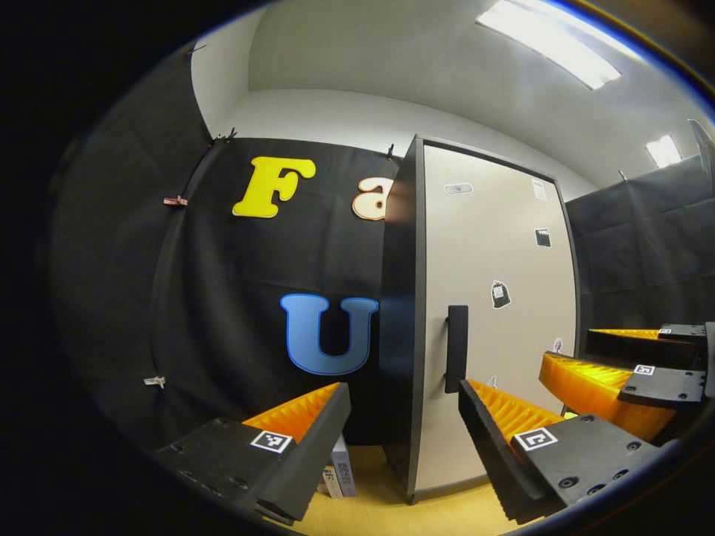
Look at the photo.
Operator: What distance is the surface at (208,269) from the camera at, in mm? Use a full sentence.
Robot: The distance from the camera to the surface at (208,269) is 697 mm.
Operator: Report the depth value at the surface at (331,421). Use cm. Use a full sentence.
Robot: From the lens, the surface at (331,421) is about 10.8 cm away.
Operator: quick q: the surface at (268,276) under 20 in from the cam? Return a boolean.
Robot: False
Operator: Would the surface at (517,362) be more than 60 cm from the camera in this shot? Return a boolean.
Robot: False
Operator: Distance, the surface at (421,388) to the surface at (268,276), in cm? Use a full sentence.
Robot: The surface at (421,388) and the surface at (268,276) are 60.3 cm apart.
